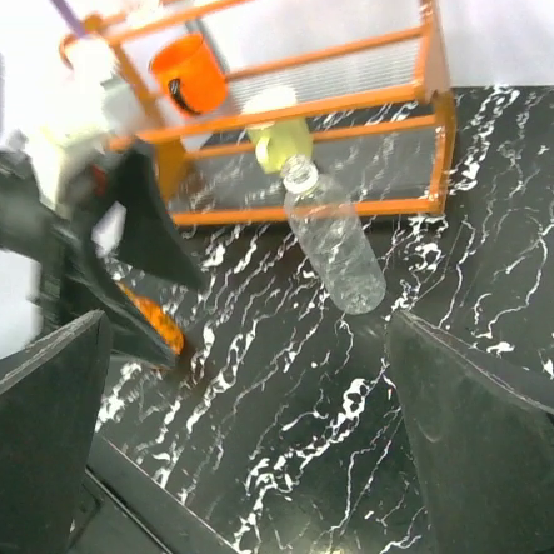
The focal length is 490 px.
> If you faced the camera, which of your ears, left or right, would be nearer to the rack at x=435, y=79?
left
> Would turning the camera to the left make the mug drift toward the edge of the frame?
no
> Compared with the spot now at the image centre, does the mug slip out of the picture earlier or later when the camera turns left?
later
